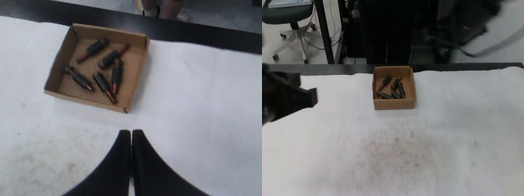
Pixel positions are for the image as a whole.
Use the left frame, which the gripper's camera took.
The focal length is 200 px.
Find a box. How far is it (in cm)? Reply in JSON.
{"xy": [84, 100], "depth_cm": 34.9}
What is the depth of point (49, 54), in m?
0.43
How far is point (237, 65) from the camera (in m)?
0.39
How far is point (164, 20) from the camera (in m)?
0.44
